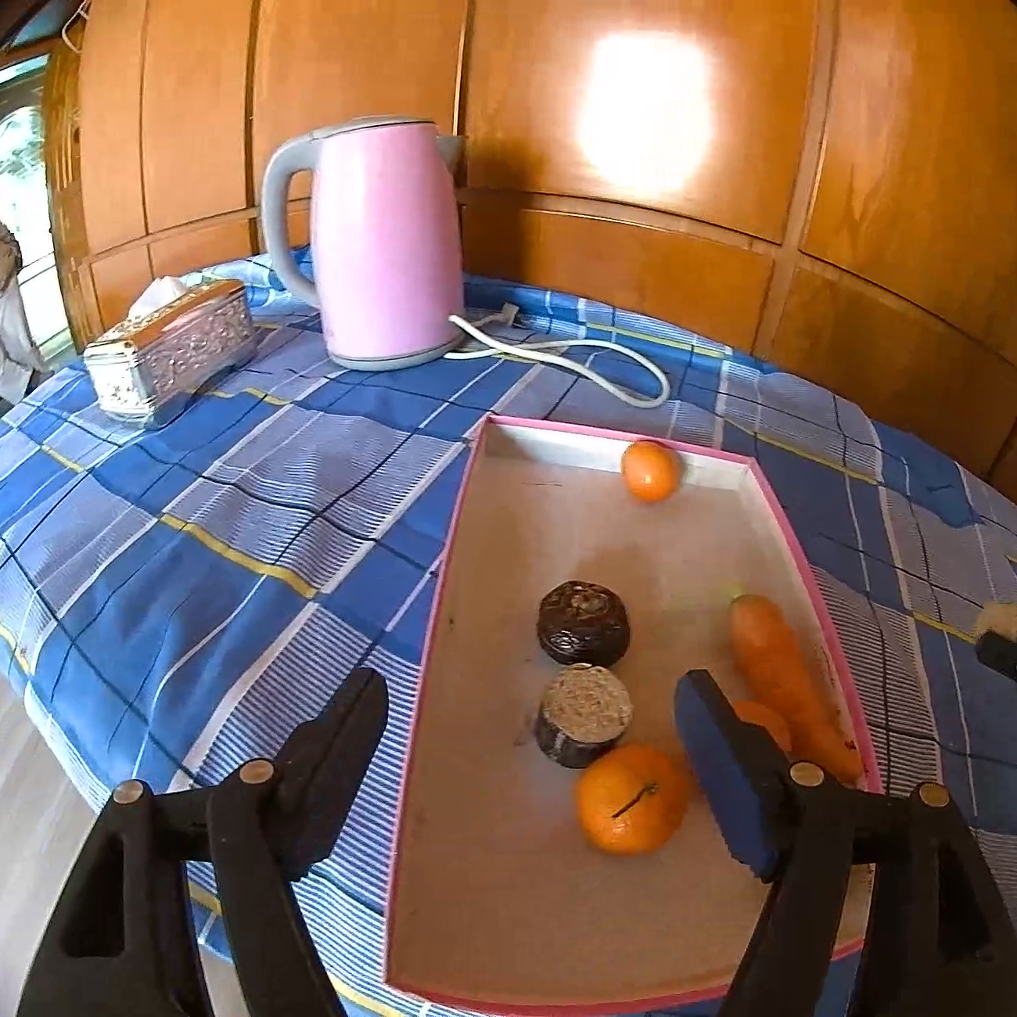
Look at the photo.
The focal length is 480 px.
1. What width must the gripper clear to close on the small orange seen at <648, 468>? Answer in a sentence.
I'd put it at 3.8 cm.
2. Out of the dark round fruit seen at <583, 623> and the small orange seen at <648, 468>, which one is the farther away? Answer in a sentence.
It would be the small orange.
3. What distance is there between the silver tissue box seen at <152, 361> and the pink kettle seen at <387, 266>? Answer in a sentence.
My estimate is 23.9 cm.
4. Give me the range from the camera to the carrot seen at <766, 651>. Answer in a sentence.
The carrot seen at <766, 651> sits about 20.0 cm away.
